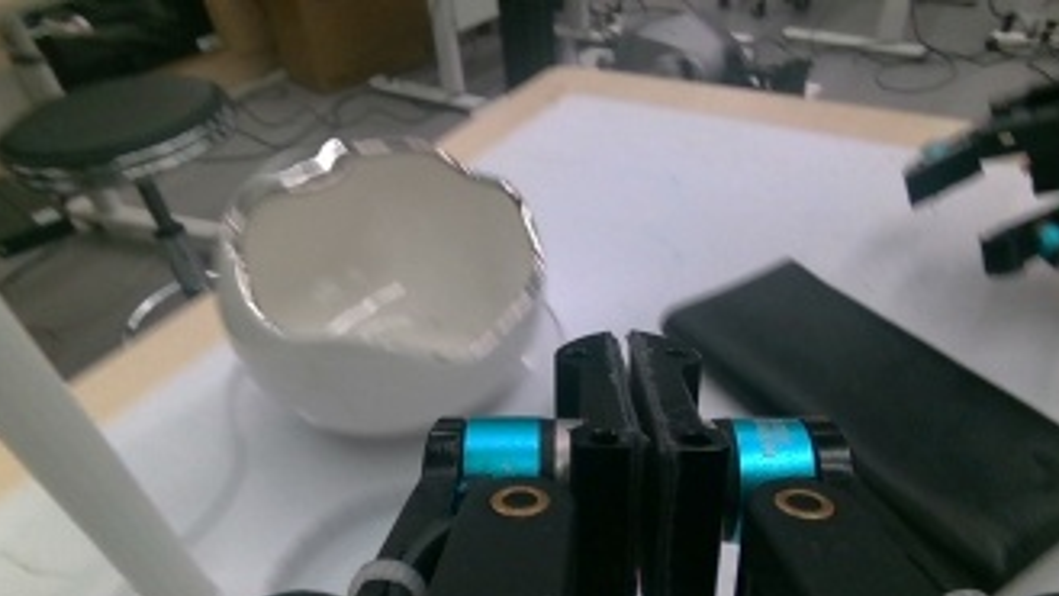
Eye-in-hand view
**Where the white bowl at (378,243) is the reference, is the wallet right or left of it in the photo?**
right

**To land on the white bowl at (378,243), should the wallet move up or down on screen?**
up

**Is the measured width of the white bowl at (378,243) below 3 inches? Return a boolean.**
false

